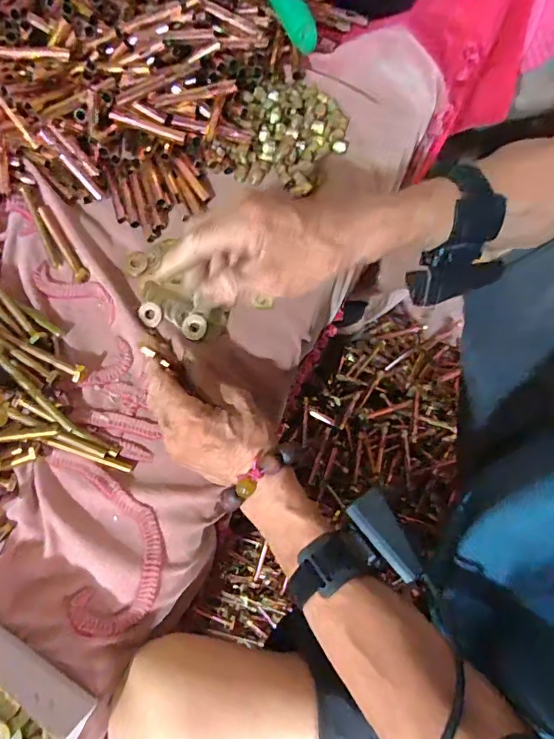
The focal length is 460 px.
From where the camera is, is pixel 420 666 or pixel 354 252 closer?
pixel 420 666

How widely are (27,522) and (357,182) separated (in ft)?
1.544

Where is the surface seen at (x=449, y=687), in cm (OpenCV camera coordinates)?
(10.3, 19.6, 27.9)

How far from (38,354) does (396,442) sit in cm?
56.7

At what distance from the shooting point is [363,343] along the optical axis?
0.928 meters

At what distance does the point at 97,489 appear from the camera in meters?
0.393

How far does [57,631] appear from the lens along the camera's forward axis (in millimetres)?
346

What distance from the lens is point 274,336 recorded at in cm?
46.6

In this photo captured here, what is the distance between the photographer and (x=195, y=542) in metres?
0.397

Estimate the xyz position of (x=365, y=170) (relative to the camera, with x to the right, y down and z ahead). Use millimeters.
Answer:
(89, -207, 527)

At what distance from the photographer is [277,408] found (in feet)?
1.479

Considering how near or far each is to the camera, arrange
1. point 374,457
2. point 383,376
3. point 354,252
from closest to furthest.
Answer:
point 354,252, point 374,457, point 383,376

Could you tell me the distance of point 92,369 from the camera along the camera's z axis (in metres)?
0.440

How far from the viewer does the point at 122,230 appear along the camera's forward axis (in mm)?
495

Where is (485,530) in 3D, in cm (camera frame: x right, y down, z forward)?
(15.2, 12.3, 35.4)

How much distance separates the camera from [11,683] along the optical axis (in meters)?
0.291

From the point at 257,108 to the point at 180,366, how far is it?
309 mm

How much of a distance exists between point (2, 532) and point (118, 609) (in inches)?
4.84

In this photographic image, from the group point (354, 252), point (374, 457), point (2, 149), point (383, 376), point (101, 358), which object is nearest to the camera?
point (354, 252)

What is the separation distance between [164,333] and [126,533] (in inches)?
7.60

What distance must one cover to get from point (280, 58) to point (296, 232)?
35.7cm

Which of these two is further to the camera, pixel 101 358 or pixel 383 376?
pixel 383 376
